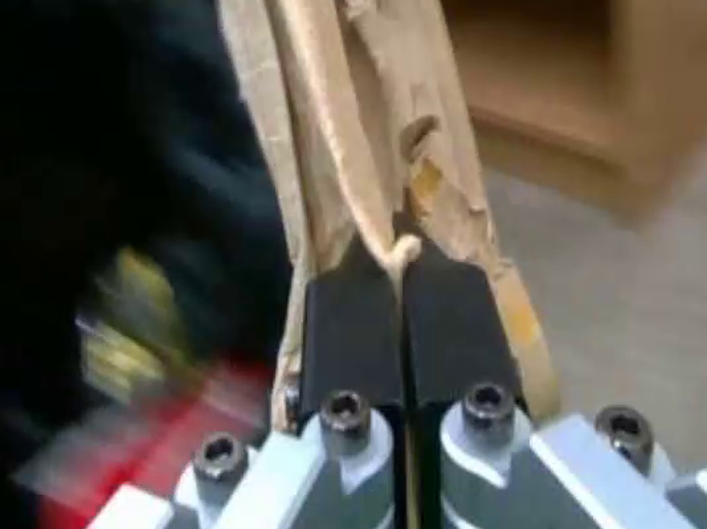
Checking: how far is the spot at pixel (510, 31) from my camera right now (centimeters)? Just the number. 86.2
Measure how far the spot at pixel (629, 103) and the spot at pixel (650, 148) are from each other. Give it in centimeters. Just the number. 4.5
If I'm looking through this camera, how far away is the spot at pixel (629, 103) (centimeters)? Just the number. 60.6
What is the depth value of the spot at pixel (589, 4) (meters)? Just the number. 0.856
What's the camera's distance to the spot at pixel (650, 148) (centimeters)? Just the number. 62.5
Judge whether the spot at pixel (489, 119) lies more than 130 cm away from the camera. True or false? False.
